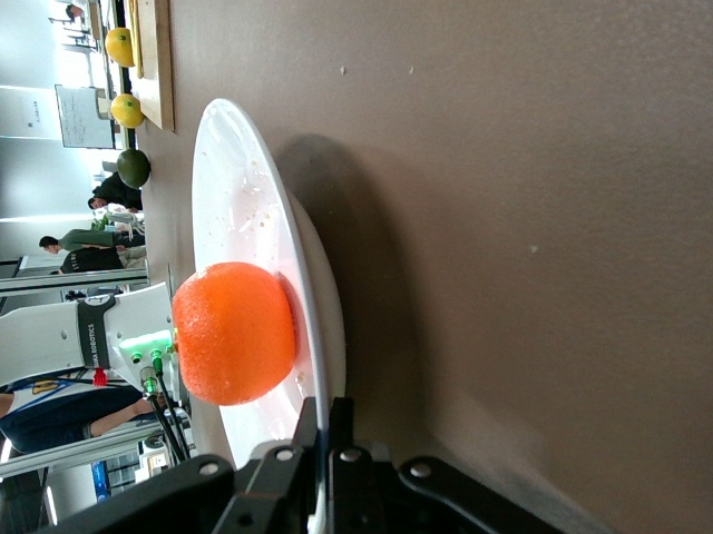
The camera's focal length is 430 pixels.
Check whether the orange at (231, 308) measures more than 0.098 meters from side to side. Nope.
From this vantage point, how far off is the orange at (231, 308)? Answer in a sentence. The distance from the camera to the orange at (231, 308) is 0.191 meters.
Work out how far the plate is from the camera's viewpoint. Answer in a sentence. The image puts the plate at a depth of 0.261 meters.
